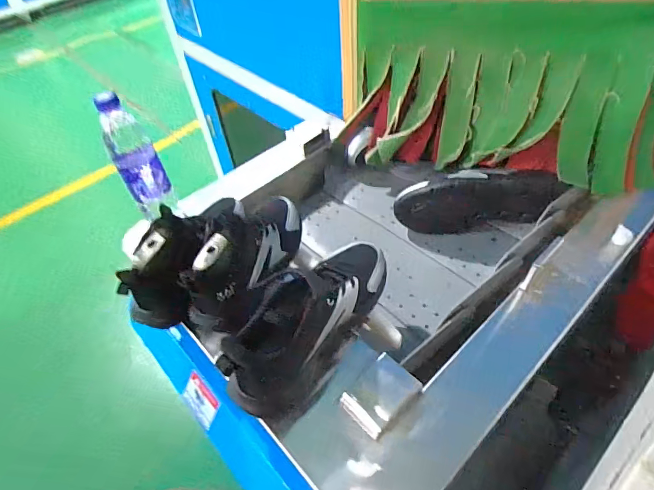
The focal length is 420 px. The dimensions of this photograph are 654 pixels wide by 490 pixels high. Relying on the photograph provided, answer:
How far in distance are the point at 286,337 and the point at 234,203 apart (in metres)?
0.295

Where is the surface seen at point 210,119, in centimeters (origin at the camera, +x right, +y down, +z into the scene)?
(-42.1, -45.3, 150.7)

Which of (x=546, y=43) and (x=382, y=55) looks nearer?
(x=546, y=43)

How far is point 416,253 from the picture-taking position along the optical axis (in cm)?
73.3

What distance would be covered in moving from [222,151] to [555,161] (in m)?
1.220

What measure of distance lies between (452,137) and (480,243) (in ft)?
0.710

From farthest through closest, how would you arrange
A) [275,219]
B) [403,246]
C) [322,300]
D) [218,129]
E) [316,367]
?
[218,129], [403,246], [275,219], [316,367], [322,300]

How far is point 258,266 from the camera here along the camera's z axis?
60.8 centimetres

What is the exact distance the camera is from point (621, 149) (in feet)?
2.268

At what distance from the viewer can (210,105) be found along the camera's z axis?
1.453 meters

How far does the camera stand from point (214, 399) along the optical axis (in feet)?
1.922

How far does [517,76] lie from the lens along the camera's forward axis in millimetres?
703

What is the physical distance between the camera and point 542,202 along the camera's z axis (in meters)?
0.696

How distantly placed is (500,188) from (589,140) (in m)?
0.166

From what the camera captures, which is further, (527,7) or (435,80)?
(435,80)

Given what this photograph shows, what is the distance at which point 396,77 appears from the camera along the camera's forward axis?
77.0cm

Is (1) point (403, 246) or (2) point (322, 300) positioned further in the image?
(1) point (403, 246)

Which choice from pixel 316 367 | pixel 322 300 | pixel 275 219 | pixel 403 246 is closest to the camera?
pixel 322 300

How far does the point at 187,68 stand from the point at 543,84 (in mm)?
1156

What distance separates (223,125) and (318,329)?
1191 mm

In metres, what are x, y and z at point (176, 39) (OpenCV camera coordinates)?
(-0.491, -0.671, 1.358)

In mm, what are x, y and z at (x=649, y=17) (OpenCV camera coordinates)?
(471, -333, 609)

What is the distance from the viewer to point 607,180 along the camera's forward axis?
0.707 m
